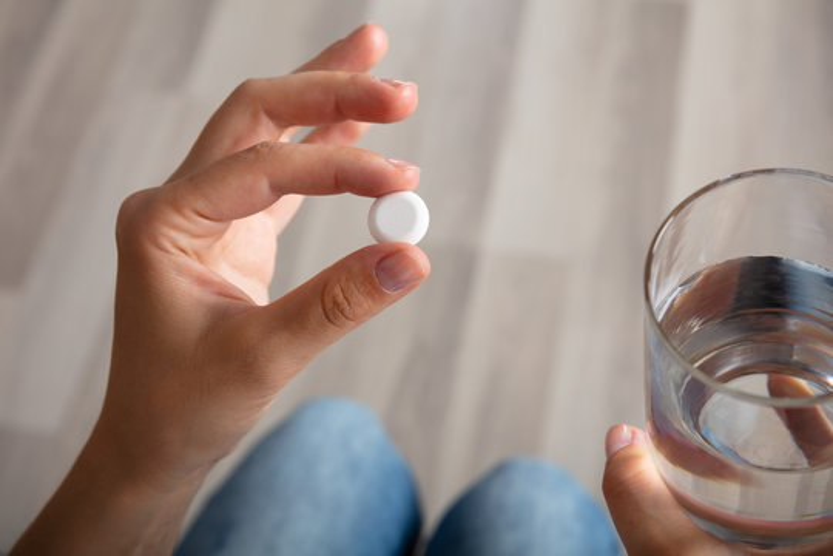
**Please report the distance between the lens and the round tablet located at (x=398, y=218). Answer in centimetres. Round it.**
33 cm

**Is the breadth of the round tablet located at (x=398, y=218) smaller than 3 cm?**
Yes

